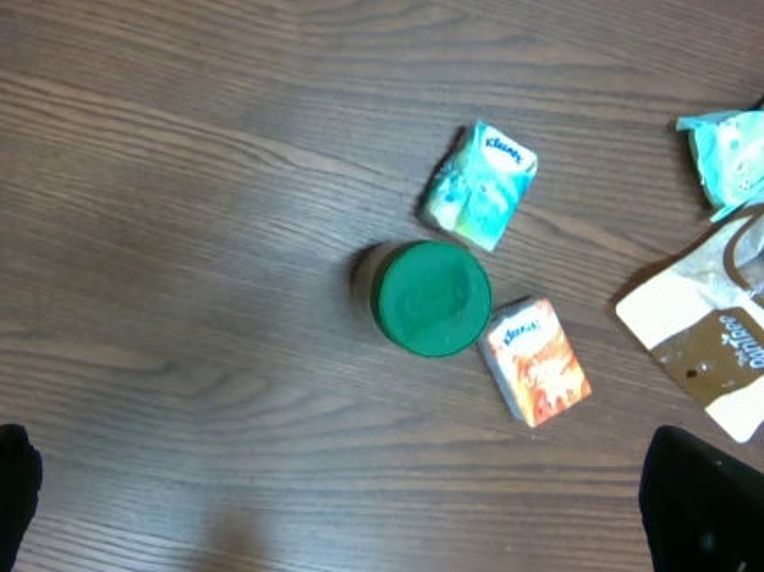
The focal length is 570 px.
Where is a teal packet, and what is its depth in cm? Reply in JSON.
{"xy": [741, 141], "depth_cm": 39.5}
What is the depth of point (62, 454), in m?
0.38
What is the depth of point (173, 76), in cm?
38.1
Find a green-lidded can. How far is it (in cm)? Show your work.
Pixel: (425, 291)
Edge pixels: (423, 242), (423, 354)
Apparent size = 354 − 242 = 112 px
Actual size ≈ 6.2 cm
Distance from the camera = focal length × actual size ÷ apparent size = 570 × 6.2 ÷ 112 = 31.6 cm
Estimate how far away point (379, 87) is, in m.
0.40
